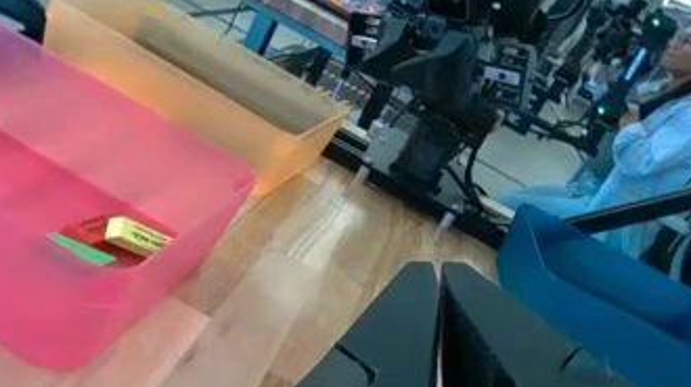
(1) need to line the fingers up with the yellow eraser, which way, left or right?
Solution: To bring the tool in line with the yellow eraser, nudge it left.
(2) Ignoring left-right and up-down, how far ahead of the fingers along the gripper's axis is the yellow eraser? Measure in cm.
Solution: The gripper's remaining advance to be level with the yellow eraser is 29.0 centimetres.
